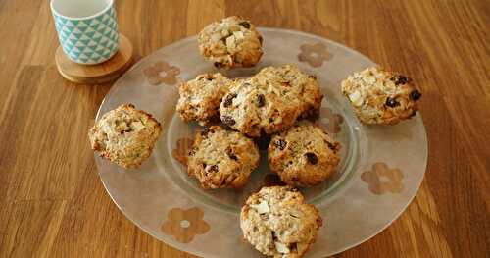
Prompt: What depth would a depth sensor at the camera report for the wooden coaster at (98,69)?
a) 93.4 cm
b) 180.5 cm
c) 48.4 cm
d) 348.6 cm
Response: a

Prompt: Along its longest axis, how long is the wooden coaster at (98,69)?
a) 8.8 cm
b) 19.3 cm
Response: a

